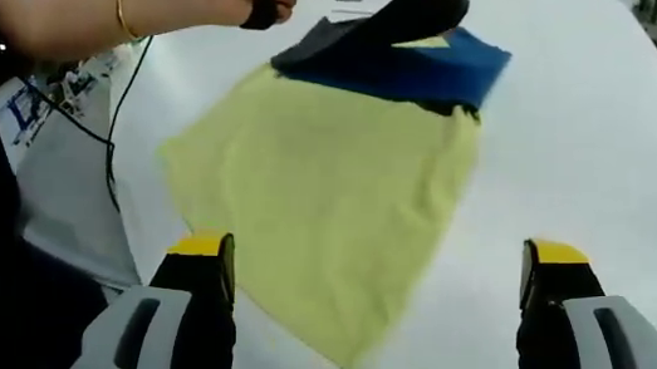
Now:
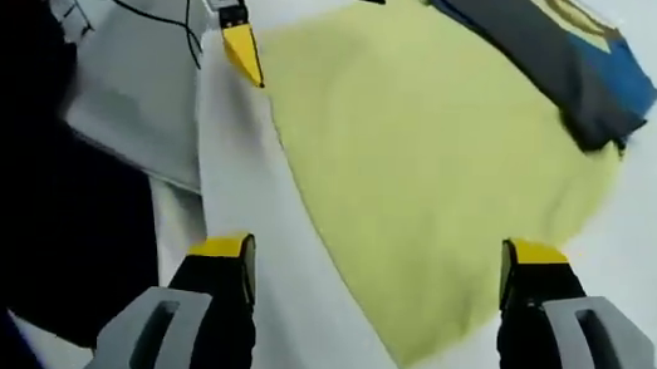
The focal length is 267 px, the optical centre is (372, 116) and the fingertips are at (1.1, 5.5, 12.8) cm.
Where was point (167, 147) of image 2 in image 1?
[106, 263]
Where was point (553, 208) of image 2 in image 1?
[423, 186]
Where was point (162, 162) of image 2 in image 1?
[105, 271]
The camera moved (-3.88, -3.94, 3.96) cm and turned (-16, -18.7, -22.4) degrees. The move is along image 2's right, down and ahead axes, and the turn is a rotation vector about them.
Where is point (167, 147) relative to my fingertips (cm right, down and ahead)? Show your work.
Same point in image 1: (106, 263)
Lens distortion: too large to triangulate
Depth by eye: about 21.1 cm
Right of the camera: about -20.7 cm
Down from the camera: about 3.1 cm
From the fingertips = (right, down, depth) - fingertips = (-20.7, 3.1, 21.1) - (1.1, 5.5, 12.8) = (-21.8, -2.4, 8.3) cm
Is that point where the fingertips would close? no
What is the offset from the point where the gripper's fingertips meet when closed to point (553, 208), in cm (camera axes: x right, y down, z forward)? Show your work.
Same point in image 1: (423, 186)
Lens distortion: too large to triangulate
Depth by eye: about 14.7 cm
Right of the camera: about 12.6 cm
Down from the camera: about 6.4 cm
From the fingertips = (right, down, depth) - fingertips = (12.6, 6.4, 14.7) - (1.1, 5.5, 12.8) = (11.5, 0.9, 1.9) cm
Is that point where the fingertips would close? no
